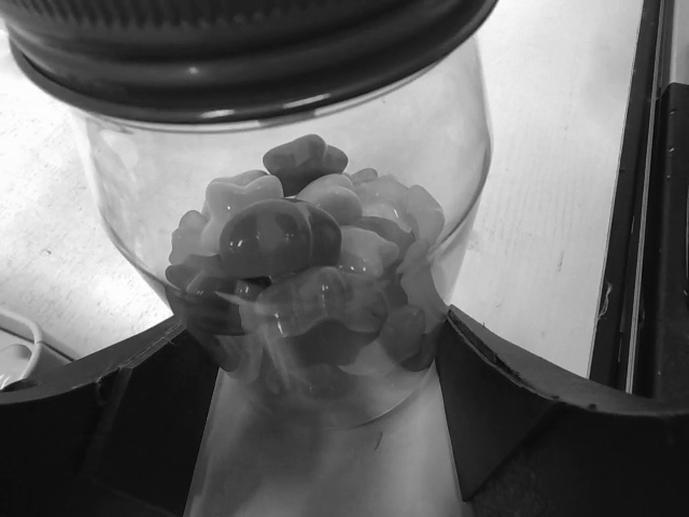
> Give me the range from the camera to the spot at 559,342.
14.6 centimetres
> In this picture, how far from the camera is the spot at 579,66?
22.7 centimetres
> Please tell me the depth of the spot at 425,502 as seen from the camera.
12.3 centimetres
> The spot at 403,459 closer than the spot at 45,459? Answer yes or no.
no
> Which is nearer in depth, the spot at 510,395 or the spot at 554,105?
the spot at 510,395
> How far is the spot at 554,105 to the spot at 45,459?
23.9 centimetres
